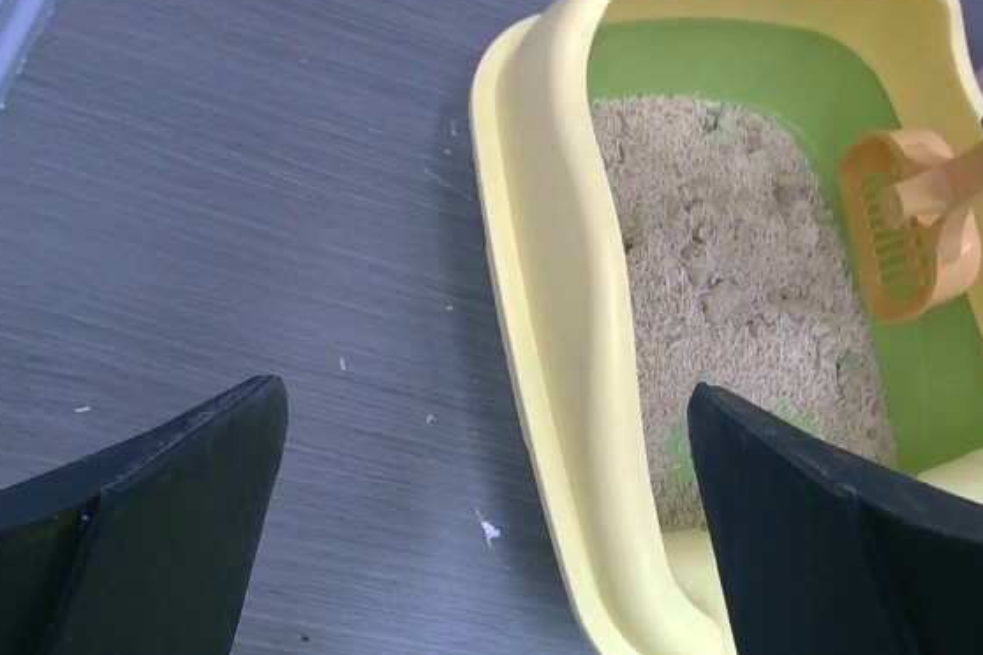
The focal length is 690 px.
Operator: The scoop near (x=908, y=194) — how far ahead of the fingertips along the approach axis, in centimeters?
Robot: about 15 cm
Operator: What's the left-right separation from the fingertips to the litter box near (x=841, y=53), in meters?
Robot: right: 0.22 m
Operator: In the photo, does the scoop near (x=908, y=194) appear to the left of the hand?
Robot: nope
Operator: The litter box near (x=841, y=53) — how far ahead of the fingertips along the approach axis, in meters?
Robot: about 0.32 m
